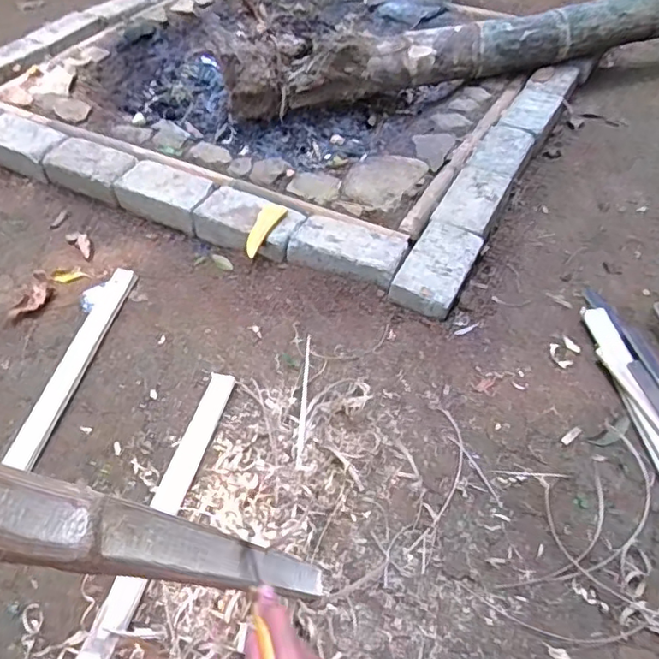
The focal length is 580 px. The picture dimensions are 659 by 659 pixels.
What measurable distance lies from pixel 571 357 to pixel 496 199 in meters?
0.37

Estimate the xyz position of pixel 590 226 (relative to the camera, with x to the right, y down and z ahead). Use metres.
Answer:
(0.548, -0.217, 1.222)

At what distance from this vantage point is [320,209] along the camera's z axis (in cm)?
116.6

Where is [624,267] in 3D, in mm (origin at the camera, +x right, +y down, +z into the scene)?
(570, -120, 1123)

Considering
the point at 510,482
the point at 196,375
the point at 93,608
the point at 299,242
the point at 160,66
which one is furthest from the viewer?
the point at 160,66

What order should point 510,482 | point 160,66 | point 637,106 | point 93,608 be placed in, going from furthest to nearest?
point 160,66 > point 637,106 > point 510,482 > point 93,608

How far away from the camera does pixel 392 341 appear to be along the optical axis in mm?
975

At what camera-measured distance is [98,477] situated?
0.85 metres

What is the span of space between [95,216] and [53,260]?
5.78 inches

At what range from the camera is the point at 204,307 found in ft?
3.51

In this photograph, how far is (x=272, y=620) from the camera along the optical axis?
17.35 inches

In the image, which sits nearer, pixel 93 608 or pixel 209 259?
pixel 93 608

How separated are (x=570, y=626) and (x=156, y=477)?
576 millimetres

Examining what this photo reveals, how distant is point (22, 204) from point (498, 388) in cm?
108.8

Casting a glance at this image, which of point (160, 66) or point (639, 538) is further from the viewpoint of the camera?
point (160, 66)

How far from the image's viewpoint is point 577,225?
48.17 inches

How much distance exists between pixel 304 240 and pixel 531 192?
56.9 cm

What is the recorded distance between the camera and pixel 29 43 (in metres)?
1.64

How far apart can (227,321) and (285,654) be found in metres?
0.69

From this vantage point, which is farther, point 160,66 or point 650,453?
point 160,66

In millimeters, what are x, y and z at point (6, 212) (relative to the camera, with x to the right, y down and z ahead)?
(-712, -258, 1281)

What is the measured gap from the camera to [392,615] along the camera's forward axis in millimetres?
696

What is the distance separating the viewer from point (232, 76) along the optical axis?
1426mm
